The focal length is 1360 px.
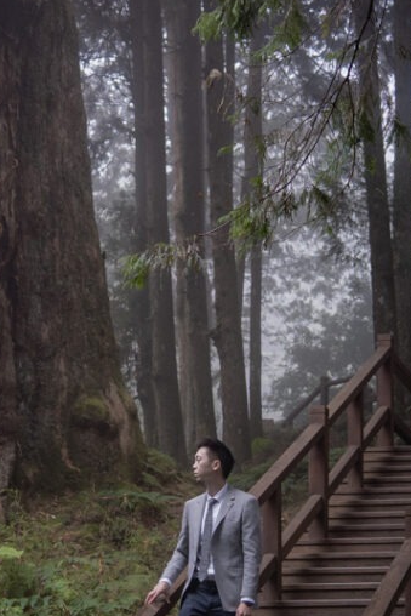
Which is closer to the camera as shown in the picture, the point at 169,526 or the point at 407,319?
the point at 169,526

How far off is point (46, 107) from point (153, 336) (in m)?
8.63

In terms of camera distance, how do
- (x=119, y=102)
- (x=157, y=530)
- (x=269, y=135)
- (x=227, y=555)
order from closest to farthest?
(x=227, y=555)
(x=269, y=135)
(x=157, y=530)
(x=119, y=102)

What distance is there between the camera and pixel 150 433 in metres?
25.0

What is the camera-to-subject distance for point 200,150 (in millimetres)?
24942

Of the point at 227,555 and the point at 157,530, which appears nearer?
the point at 227,555

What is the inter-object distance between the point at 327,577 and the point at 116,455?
592cm

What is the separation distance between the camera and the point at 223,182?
2218 centimetres

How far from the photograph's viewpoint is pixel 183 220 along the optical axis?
968 inches

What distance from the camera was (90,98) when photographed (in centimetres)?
3498

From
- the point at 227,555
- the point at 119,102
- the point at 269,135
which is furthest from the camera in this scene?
the point at 119,102

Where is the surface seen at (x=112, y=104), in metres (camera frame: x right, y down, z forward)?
(-2.51, -5.47, 36.40)

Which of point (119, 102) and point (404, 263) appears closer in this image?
point (404, 263)

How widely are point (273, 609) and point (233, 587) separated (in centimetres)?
182

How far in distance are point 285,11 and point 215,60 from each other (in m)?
14.9

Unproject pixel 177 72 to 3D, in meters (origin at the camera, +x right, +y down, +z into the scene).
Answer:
(-0.54, -4.59, 26.34)

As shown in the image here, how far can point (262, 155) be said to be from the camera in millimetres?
9939

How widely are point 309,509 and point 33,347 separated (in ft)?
19.1

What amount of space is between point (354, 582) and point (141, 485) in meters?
6.20

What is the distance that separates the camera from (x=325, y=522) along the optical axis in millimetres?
11463

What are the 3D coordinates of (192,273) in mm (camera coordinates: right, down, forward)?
(-237, -613, 24031)

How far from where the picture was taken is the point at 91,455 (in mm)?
16089

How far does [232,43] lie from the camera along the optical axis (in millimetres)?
29116
